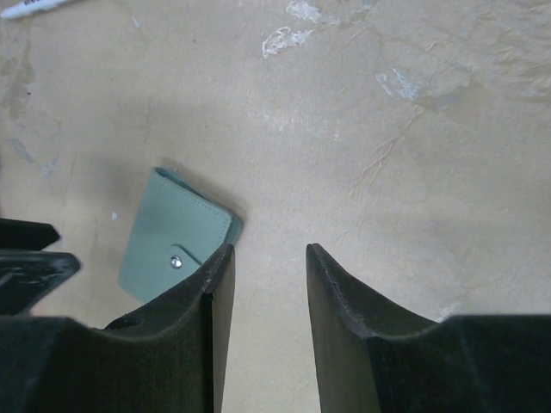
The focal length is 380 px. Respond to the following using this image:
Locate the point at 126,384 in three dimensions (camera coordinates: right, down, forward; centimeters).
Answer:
(-1.9, 2.3, 4.7)

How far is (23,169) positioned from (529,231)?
0.405 meters

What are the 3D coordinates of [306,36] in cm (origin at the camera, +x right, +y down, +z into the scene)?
(1.8, -10.0, 22.1)

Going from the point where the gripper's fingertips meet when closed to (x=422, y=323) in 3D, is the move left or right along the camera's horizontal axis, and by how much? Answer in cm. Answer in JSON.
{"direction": "right", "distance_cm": 3.1}

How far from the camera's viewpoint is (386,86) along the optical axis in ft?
0.684

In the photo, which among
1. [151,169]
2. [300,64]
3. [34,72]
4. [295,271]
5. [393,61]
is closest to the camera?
[393,61]

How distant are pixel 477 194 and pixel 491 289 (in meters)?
0.053

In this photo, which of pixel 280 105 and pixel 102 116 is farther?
pixel 102 116

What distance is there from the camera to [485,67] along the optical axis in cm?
18.8

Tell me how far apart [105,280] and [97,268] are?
12 mm

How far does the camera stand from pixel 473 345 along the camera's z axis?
1.27 inches

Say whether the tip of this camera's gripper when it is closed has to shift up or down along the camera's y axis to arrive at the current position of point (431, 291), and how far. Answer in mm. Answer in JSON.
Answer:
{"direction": "down", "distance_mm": 32}

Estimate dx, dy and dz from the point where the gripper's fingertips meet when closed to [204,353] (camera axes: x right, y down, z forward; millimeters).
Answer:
(-13, 14, -69)

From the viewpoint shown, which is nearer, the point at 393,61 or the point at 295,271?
the point at 393,61

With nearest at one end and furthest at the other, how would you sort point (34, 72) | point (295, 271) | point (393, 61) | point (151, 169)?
point (393, 61) → point (295, 271) → point (151, 169) → point (34, 72)

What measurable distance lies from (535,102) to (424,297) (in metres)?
0.118

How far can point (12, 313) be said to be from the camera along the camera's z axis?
0.208m

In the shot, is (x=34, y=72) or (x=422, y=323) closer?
(x=422, y=323)

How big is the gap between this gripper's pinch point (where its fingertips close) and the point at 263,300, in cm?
12.7

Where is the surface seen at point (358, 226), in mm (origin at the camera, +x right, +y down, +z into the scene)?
(51, 12, 229)

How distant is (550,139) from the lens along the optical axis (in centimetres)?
18.2

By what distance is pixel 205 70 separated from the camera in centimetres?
25.3

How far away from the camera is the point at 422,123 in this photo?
0.671 feet

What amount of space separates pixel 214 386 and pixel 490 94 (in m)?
0.187

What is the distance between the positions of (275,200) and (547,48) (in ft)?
0.535

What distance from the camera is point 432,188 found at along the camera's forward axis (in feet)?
0.682

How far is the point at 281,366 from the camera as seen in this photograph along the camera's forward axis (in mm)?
271
